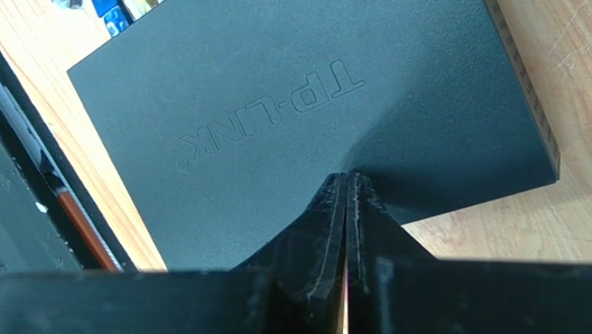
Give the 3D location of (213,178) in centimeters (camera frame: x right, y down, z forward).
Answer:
(-2.9, 0.4, 17.8)

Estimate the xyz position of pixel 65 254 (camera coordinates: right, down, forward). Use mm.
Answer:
(-129, 49, 293)

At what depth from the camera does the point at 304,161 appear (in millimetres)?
158

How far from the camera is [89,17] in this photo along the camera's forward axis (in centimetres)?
22.1

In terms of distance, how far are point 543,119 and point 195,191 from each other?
0.399 ft

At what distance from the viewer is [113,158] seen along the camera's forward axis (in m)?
0.199

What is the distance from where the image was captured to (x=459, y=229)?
0.170 metres

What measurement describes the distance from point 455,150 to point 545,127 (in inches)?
1.06

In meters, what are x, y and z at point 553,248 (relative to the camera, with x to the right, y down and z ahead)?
(0.086, 0.027, 0.155)

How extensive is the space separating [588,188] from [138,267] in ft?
0.712

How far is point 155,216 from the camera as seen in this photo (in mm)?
198

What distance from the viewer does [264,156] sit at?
0.539 feet

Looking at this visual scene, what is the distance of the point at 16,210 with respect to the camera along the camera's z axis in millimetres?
300

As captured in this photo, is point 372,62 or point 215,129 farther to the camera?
point 215,129

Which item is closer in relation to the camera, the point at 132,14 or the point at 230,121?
the point at 230,121

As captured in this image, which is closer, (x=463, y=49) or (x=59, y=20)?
(x=463, y=49)

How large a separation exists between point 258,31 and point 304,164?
0.146 ft

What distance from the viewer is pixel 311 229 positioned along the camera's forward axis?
3.96 inches

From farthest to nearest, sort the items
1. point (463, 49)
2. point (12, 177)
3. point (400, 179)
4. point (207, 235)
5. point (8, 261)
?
point (8, 261), point (12, 177), point (207, 235), point (400, 179), point (463, 49)

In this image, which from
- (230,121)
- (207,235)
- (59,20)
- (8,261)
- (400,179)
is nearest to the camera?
(400,179)

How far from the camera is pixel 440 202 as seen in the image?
0.463 ft

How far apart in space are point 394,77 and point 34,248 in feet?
0.845

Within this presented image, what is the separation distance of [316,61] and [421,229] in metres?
0.076
